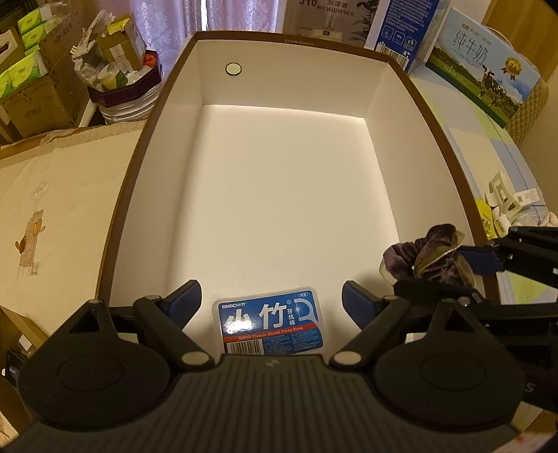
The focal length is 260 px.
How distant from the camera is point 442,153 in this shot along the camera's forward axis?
0.619ft

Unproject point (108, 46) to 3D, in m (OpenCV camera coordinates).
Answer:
(-0.548, -0.582, 0.585)

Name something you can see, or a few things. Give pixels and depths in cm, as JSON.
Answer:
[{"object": "blue floss pick case", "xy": [270, 322], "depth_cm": 18.5}, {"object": "big white box", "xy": [279, 194], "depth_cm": 27.6}]

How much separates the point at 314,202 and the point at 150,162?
0.564 feet

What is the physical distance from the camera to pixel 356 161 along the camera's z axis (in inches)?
12.22

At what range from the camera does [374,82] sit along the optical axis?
29.0 centimetres

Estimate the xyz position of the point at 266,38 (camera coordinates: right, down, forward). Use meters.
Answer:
(-0.008, -0.210, 0.245)

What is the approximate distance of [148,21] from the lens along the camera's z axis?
95.5 cm

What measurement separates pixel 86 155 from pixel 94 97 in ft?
0.958

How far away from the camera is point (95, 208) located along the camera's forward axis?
0.541 m

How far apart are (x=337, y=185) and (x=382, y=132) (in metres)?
0.100

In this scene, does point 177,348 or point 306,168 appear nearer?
point 177,348

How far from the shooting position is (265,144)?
0.307 metres

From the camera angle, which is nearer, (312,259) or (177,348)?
(177,348)

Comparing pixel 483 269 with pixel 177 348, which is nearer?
pixel 177 348

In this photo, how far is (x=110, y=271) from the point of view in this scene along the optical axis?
0.115 m

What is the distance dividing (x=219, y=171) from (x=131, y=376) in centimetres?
25.3

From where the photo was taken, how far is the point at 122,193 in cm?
13.2
